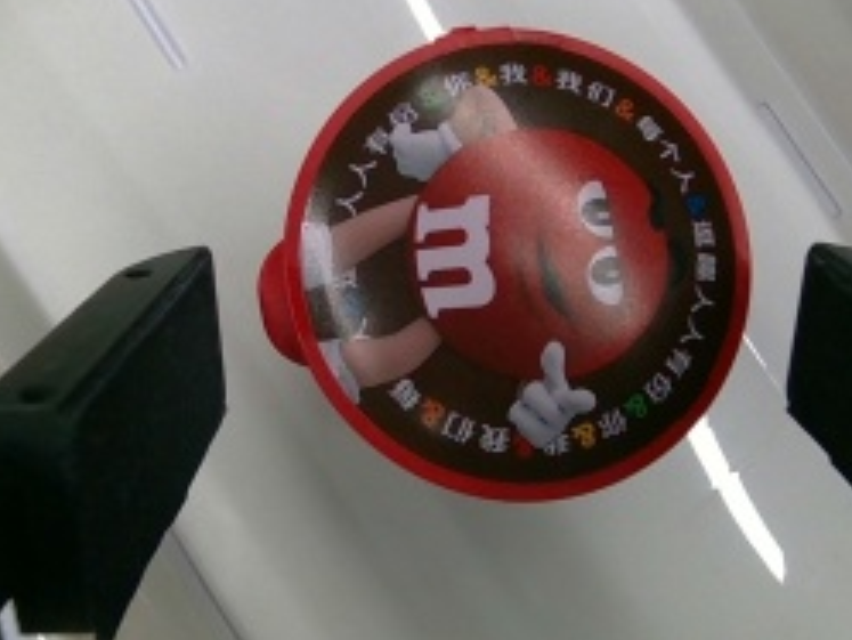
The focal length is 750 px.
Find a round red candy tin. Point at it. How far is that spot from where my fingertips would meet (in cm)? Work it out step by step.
Where the fingertips would meet: at (498, 275), depth ≈ 11.2 cm
Round red candy tin: at (504, 275), depth ≈ 10.0 cm
Forward = object depth − fingertip depth = 10.0 − 11.2 = -1.2 cm
Right of the fingertips ≈ 0.0 cm
Down from the fingertips ≈ -0.1 cm
Total distance = √(forward² + right² + down²) = √((-1.2)² + 0.0² + (-0.1)²) = 1.2 cm
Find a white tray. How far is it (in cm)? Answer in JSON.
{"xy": [56, 18], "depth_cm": 17.4}
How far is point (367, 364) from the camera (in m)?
0.097
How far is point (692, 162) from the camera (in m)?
0.108
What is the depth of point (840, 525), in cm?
18.4
